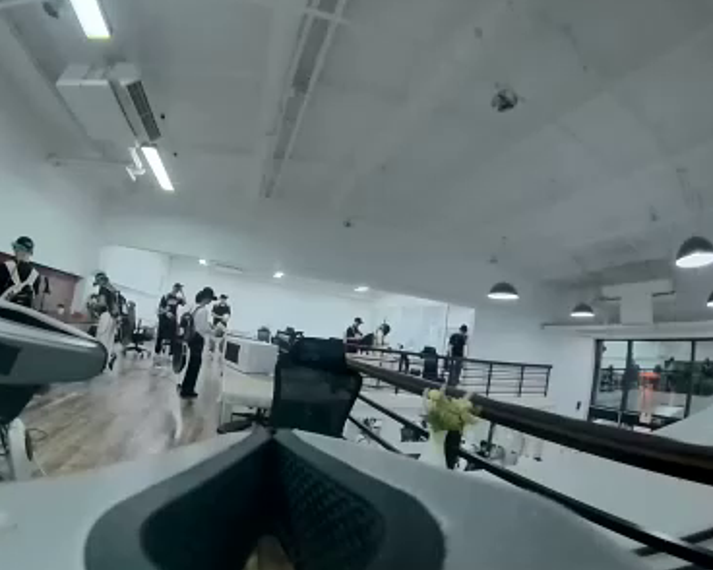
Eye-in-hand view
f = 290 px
Query: which one closer to camera, the spot at pixel (x=192, y=165) or the spot at pixel (x=341, y=404)? Format: JSON
Result: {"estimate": "spot at pixel (x=341, y=404)"}
Query: which one closer to camera, the spot at pixel (x=367, y=82) or the spot at pixel (x=398, y=130)? Format: JSON
Result: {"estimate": "spot at pixel (x=367, y=82)"}
Query: In this picture, how far from the camera is the spot at pixel (x=43, y=121)? [m] Format: JSON
Result: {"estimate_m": 1.89}
Query: Compute the depth of the spot at pixel (x=299, y=111) in camera coordinates. [m] Format: JSON
Result: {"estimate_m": 2.77}
Query: Compute the depth of the spot at pixel (x=227, y=123) in camera coordinates. [m] Format: JSON
Result: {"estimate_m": 2.94}
